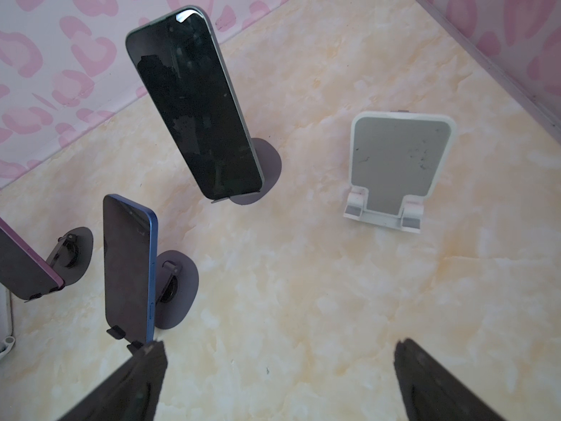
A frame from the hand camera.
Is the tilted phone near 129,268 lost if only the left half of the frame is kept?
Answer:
no
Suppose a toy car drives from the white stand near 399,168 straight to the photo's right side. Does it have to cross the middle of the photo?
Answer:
no
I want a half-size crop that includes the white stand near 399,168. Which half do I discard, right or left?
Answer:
left
